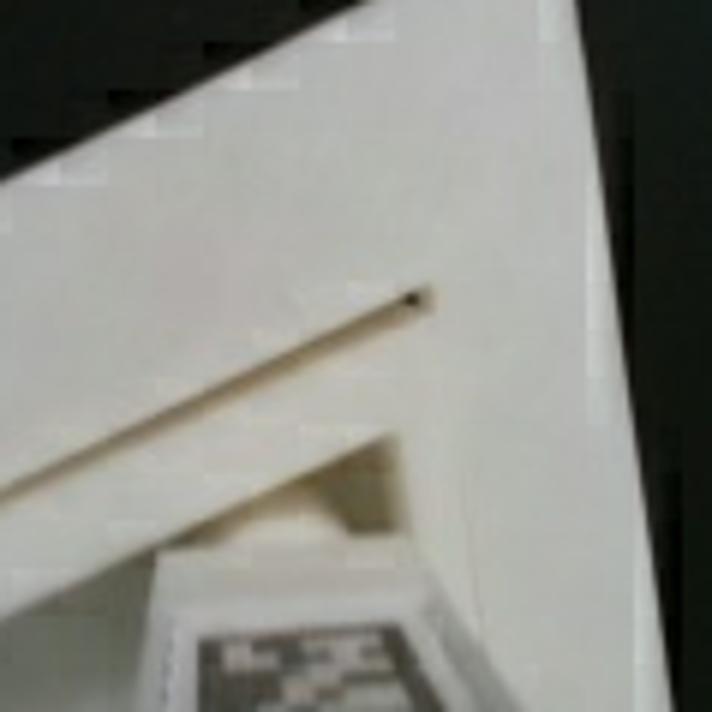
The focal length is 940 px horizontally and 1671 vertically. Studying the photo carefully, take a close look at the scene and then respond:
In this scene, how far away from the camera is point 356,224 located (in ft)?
0.358

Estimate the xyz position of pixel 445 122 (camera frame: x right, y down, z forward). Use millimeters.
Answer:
(10, -15, 109)

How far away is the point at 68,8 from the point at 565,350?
0.075 m

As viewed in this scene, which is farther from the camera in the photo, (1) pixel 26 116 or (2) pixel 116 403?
(1) pixel 26 116

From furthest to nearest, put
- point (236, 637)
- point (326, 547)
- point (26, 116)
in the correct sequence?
1. point (26, 116)
2. point (326, 547)
3. point (236, 637)

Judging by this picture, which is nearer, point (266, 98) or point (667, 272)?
point (266, 98)

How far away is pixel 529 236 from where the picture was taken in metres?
0.110

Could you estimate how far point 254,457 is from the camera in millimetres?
110

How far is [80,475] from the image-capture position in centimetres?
11.0

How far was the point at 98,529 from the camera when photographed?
11.0 cm

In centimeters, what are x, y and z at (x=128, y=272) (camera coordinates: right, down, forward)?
(-2.6, -0.6, 10.8)

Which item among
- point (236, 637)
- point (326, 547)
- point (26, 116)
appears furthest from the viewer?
point (26, 116)

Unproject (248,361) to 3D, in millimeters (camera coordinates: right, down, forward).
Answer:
(-13, 0, 110)

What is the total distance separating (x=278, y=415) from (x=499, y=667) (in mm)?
31

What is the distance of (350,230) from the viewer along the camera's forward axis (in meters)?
0.109

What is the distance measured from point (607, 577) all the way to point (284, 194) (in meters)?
0.045

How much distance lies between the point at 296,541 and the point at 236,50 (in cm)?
5.0

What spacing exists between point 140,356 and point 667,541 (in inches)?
3.11

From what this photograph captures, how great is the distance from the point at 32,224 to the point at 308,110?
3.3 centimetres

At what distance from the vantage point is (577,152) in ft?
0.361

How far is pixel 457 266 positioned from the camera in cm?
11.0

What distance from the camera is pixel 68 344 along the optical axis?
0.355ft

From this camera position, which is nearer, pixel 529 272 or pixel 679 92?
pixel 529 272
